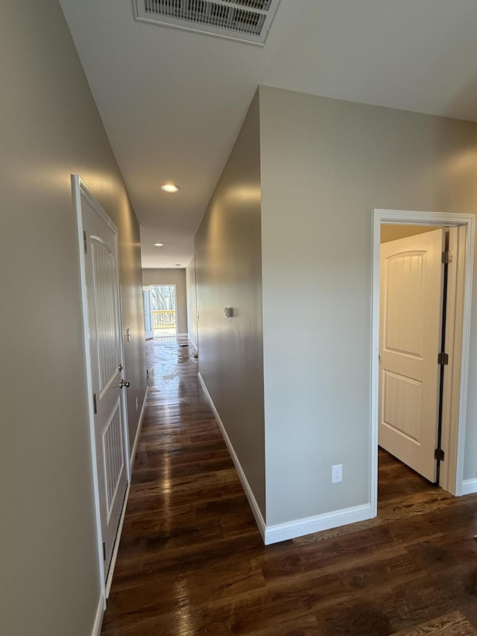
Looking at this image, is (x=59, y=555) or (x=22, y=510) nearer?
(x=22, y=510)

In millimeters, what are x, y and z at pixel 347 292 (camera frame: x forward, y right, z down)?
(1749, 700, -163)

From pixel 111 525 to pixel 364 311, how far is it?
6.81 feet

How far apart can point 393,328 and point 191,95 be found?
2.44m

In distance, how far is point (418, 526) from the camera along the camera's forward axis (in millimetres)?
1833

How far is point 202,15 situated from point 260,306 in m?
1.35

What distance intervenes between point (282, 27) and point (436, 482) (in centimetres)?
315

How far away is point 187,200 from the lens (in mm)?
3359

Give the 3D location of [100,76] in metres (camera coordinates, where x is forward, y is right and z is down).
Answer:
(1.46, -0.74, -1.29)

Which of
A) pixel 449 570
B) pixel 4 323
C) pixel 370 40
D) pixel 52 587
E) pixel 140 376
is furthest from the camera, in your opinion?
pixel 140 376

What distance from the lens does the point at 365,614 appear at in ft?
4.36

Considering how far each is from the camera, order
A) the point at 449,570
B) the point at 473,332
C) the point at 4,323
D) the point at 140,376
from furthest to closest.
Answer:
1. the point at 140,376
2. the point at 473,332
3. the point at 449,570
4. the point at 4,323

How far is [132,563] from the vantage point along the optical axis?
1.61 meters

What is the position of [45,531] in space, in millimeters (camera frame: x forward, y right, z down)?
(828, -587, 649)

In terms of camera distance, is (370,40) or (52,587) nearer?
(52,587)

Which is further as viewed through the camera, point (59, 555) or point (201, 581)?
point (201, 581)

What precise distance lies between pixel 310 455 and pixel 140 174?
2.80m

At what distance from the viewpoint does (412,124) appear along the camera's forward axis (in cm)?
181

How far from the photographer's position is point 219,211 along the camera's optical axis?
282cm

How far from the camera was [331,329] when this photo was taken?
68.3 inches

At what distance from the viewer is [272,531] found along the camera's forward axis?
172 centimetres

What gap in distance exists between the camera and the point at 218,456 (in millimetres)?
2723

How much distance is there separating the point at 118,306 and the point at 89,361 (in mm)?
974
